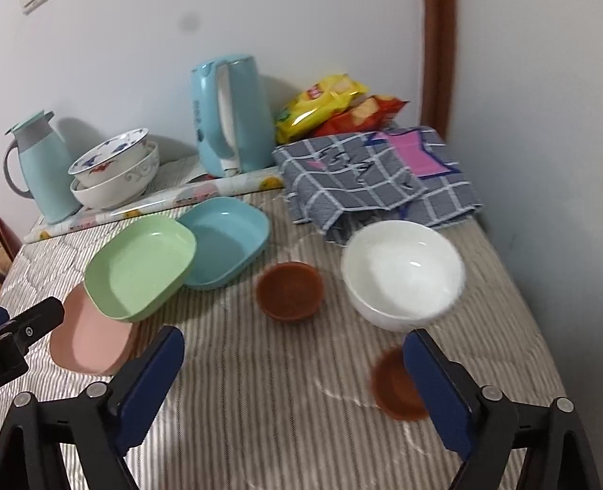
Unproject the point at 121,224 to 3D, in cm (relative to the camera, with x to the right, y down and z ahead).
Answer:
(-31.8, -3.8, 44.8)

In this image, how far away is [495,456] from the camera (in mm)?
43

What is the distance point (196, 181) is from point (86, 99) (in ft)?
1.103

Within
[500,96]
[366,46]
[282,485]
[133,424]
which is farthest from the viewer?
[366,46]

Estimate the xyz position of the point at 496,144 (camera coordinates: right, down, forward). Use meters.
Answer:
(0.361, -0.187, 0.432)

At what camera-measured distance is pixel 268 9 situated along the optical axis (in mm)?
416

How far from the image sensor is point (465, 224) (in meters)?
0.383

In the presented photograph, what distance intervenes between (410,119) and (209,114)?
1.588 ft

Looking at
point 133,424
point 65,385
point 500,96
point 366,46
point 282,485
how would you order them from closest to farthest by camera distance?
point 133,424
point 282,485
point 65,385
point 500,96
point 366,46

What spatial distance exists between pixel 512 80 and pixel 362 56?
1.002 feet

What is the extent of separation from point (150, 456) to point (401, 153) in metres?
0.493

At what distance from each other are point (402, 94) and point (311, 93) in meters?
0.231

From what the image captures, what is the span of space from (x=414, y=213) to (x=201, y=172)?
1.289 feet

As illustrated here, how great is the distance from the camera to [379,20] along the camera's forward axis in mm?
451

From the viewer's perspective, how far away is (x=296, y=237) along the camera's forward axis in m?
0.388

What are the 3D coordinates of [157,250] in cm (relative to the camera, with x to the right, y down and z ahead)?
(-18.1, 0.7, 33.8)

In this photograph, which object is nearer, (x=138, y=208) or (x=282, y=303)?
(x=282, y=303)

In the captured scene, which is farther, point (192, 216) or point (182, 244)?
point (192, 216)

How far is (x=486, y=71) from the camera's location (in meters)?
0.384

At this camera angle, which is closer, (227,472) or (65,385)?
(227,472)

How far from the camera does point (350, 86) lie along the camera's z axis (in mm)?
454

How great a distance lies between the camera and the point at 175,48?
17.07 inches

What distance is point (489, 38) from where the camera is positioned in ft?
1.106
